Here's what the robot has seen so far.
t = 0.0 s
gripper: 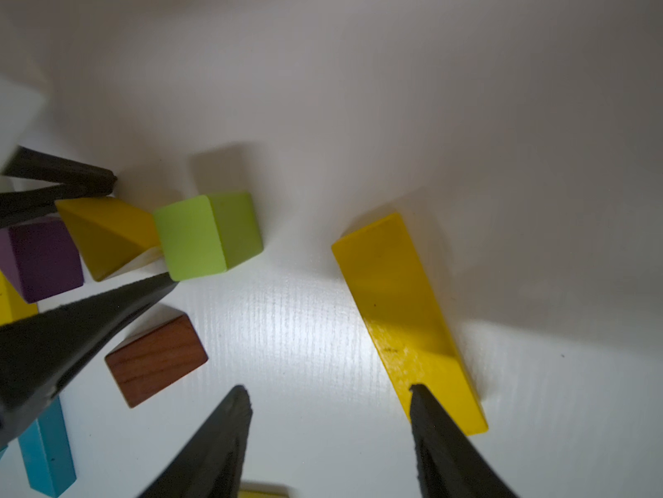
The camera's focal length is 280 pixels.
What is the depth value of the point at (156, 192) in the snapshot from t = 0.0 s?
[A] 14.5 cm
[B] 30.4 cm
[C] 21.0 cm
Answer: [A] 14.5 cm
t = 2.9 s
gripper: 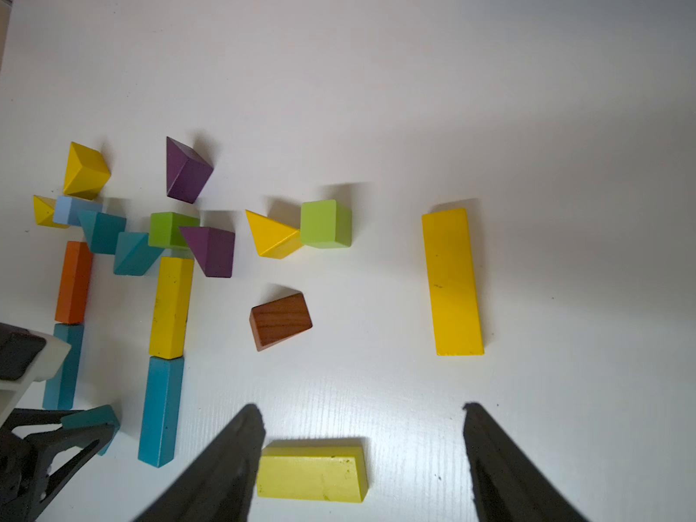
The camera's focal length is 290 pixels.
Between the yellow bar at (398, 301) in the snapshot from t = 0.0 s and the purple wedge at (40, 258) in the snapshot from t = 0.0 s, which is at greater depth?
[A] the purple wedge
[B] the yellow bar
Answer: [A] the purple wedge
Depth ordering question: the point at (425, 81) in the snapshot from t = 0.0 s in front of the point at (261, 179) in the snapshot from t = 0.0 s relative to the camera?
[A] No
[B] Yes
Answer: [B] Yes
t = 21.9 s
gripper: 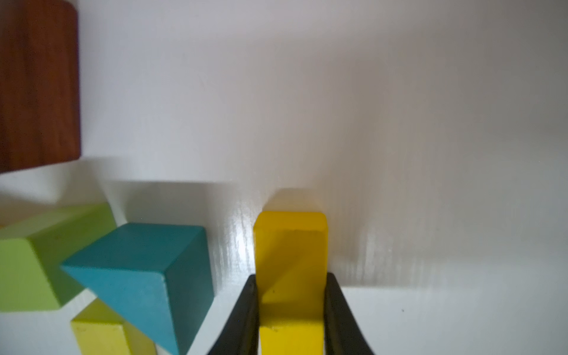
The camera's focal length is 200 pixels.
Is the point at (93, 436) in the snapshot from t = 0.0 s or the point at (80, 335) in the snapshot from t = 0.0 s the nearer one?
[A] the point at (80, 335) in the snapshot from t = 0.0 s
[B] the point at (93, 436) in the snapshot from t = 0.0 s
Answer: [A] the point at (80, 335) in the snapshot from t = 0.0 s
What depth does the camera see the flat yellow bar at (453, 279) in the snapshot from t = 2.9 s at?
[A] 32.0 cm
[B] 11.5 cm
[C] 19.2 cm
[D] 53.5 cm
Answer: [C] 19.2 cm
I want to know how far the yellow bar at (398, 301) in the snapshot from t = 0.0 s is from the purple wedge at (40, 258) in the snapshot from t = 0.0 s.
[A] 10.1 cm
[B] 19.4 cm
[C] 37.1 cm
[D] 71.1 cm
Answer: [B] 19.4 cm
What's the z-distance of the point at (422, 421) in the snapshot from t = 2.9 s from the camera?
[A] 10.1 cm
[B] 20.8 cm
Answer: [B] 20.8 cm
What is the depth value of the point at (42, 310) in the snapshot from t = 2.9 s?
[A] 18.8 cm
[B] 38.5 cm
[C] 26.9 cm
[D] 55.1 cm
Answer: [B] 38.5 cm
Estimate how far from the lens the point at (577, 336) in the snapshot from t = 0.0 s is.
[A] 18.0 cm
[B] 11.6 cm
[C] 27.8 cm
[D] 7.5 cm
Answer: [B] 11.6 cm
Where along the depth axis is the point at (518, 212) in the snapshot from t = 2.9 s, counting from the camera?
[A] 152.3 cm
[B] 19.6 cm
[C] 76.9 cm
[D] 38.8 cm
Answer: [B] 19.6 cm
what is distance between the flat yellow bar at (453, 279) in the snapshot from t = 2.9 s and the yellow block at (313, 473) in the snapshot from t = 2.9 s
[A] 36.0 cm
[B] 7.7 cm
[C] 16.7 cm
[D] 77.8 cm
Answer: [C] 16.7 cm
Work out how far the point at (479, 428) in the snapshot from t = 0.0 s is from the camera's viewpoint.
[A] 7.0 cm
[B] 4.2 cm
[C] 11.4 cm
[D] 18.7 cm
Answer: [C] 11.4 cm
